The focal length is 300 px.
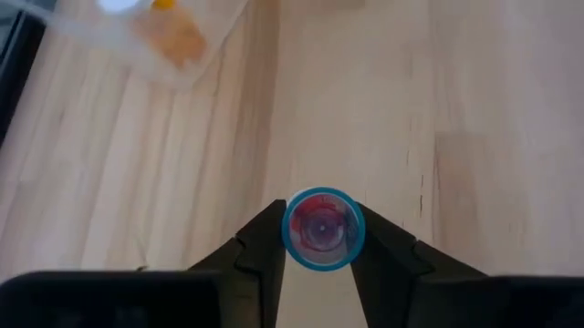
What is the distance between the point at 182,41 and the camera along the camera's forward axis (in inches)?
9.53

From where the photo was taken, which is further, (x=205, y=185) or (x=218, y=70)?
(x=218, y=70)

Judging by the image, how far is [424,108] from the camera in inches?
7.38

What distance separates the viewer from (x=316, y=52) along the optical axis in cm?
22.0

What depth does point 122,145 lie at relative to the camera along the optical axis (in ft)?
0.779

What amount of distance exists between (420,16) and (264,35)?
117 millimetres

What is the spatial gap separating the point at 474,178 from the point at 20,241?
334 millimetres

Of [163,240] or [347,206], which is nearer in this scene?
[347,206]

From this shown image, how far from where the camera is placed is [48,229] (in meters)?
0.231

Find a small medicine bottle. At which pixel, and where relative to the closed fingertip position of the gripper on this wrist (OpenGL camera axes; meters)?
(324, 229), offset (-0.001, 0.001, 0.022)

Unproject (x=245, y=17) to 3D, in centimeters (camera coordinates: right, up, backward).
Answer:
(-4.0, 12.5, -24.6)

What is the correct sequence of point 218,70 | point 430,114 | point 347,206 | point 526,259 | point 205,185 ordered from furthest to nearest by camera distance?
point 218,70, point 205,185, point 430,114, point 526,259, point 347,206

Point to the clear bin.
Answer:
(183,46)

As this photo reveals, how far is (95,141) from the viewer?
24.6cm

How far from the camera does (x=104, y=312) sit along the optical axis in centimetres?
3.5

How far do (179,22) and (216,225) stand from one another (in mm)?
157

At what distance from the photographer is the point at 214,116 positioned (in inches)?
8.82

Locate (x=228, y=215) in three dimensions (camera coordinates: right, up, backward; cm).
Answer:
(-4.4, -3.3, -19.8)

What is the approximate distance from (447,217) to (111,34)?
1.067ft
